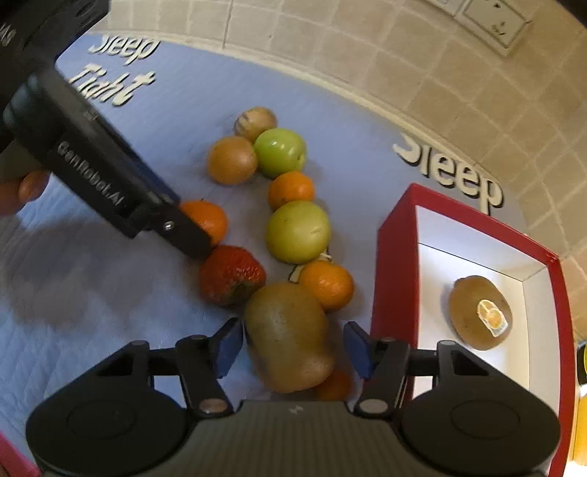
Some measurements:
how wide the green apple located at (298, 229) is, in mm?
47

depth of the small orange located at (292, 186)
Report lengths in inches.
9

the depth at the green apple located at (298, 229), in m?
0.19

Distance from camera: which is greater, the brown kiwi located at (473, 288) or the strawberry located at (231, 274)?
brown kiwi

